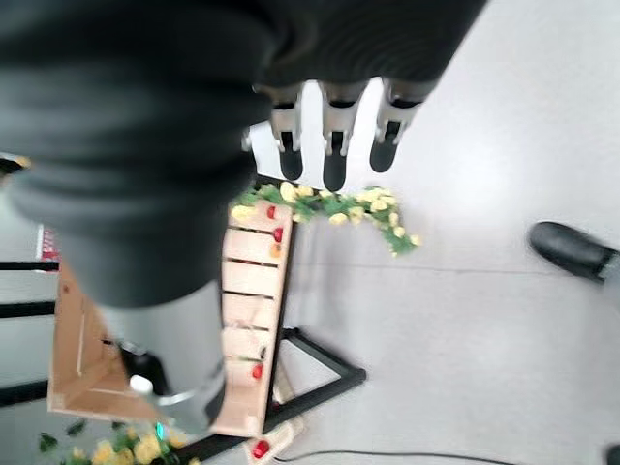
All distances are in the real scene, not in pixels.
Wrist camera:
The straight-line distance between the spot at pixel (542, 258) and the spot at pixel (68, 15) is 69 centimetres.
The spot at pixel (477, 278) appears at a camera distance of 62 centimetres.
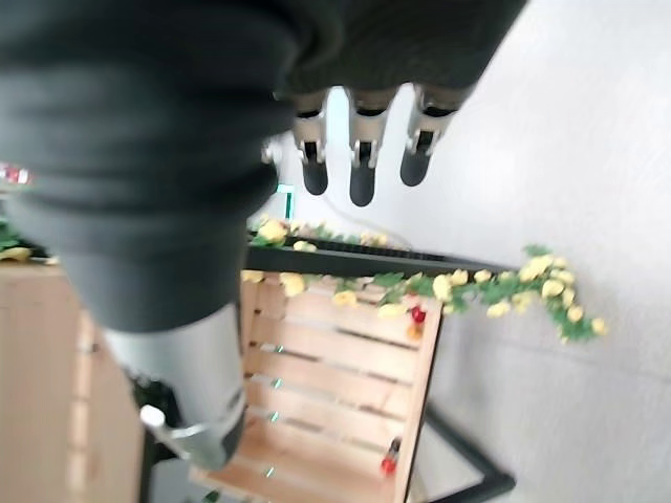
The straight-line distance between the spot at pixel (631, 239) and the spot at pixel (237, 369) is 76 centimetres.
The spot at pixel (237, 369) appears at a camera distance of 8 centimetres.
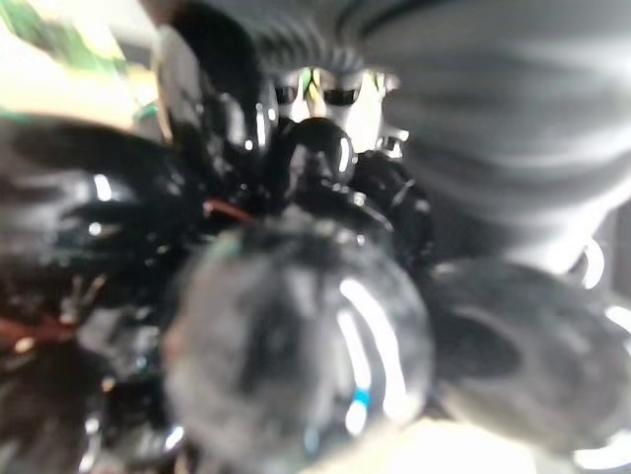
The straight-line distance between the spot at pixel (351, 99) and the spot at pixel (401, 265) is 9 centimetres.
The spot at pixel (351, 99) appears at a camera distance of 13 centimetres.
